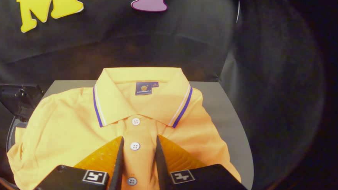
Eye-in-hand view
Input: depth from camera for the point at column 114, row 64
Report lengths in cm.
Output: 50.1 centimeters.
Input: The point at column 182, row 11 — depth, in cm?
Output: 36.0 centimeters.
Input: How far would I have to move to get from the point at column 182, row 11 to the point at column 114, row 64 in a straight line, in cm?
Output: 38.8 centimeters.
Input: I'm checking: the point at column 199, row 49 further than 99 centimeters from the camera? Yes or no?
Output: No.
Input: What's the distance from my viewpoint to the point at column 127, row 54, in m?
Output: 0.484 meters.
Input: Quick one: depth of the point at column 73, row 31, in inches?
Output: 12.7 inches.
